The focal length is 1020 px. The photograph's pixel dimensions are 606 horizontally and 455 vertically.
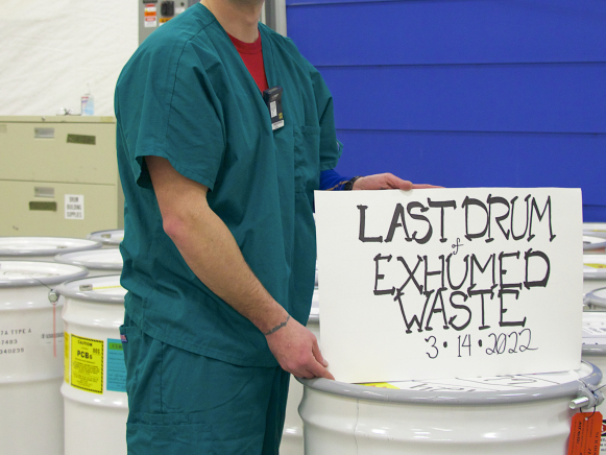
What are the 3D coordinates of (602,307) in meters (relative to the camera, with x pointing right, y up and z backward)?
(0.70, -0.18, -2.36)

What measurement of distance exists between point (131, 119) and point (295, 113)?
1.01ft

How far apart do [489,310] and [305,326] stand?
0.34 m

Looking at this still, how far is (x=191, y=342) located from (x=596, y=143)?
114 inches

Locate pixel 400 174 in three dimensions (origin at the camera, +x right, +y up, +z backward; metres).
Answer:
(0.44, 0.24, -4.54)

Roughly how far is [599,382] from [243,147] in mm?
699

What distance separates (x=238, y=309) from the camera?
1597mm

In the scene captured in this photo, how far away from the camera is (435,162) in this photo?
447 cm

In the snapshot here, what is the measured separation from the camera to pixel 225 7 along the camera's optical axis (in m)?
1.72

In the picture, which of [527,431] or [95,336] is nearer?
[527,431]

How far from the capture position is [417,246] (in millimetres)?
1651

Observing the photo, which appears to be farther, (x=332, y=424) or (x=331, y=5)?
(x=331, y=5)

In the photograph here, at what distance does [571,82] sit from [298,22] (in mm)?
1321

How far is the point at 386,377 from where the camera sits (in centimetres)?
165

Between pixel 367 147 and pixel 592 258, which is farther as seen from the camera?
pixel 367 147

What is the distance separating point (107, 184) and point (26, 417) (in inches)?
81.6

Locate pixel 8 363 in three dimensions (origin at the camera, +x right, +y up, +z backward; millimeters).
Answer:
(-782, -359, -2762)

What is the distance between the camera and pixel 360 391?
1560mm

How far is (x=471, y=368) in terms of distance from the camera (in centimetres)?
168

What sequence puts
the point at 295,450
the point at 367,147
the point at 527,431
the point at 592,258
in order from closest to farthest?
the point at 527,431
the point at 295,450
the point at 592,258
the point at 367,147

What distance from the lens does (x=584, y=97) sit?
412cm

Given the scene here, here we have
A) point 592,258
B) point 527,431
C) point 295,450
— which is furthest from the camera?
point 592,258

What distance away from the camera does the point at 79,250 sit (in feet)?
11.2
